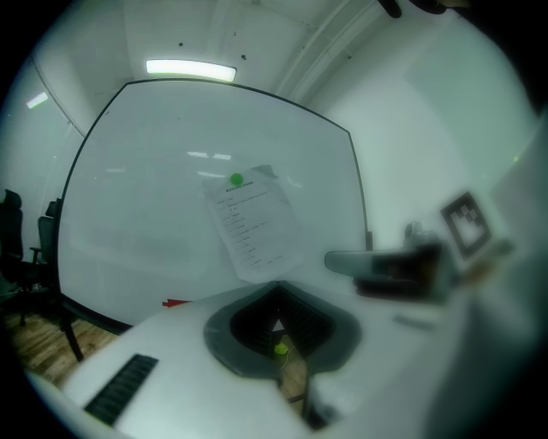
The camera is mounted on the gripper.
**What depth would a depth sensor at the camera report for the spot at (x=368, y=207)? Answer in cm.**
92.0

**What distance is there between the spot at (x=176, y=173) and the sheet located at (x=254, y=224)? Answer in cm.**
24.6

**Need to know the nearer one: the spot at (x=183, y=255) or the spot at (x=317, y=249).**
spot at (x=183, y=255)

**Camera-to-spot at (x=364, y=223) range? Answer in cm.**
51.1

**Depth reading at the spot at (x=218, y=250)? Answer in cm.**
29.0

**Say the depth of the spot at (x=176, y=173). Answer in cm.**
27.7

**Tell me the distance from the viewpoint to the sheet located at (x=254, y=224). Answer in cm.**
33.1

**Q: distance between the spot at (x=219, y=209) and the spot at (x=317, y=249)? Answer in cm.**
30.6

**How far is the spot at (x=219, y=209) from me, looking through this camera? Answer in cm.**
30.5

